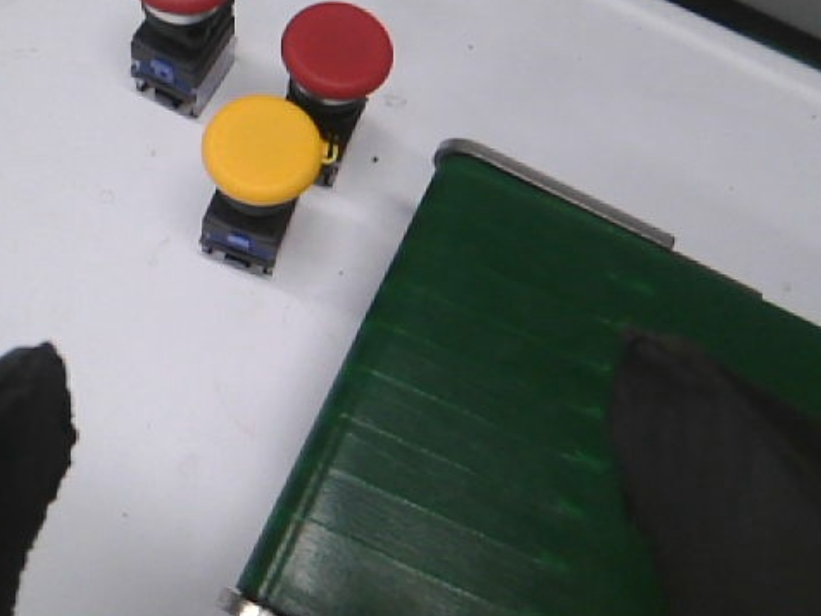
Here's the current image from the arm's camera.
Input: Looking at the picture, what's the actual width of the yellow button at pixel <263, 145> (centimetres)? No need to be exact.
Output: Roughly 4cm.
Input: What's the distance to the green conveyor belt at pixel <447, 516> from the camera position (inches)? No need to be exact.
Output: Somewhere near 9in.
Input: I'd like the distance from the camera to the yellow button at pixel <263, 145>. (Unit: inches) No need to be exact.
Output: The yellow button at pixel <263, 145> sits about 10in away.
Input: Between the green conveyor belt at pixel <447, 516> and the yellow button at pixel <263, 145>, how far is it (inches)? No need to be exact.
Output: About 5in, straight-line.
